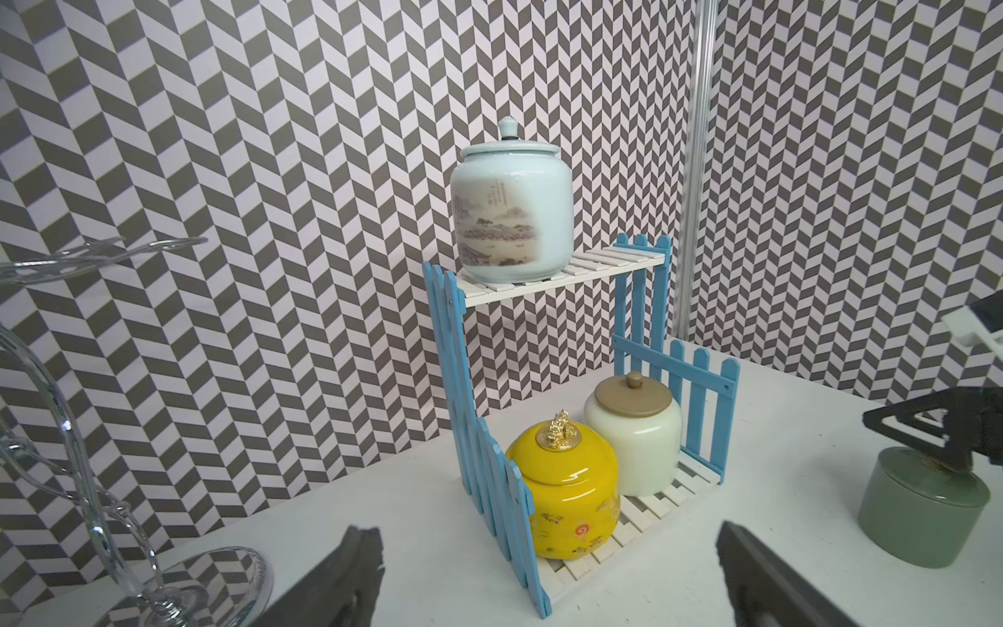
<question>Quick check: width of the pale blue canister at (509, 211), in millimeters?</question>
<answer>Something like 119 mm.</answer>
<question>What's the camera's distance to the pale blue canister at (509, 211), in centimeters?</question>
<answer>Its depth is about 31.3 cm.</answer>
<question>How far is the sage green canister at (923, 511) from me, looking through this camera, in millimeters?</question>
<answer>About 340 mm from the camera.</answer>
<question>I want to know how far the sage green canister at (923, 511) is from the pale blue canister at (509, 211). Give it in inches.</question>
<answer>Looks like 18.9 in.</answer>
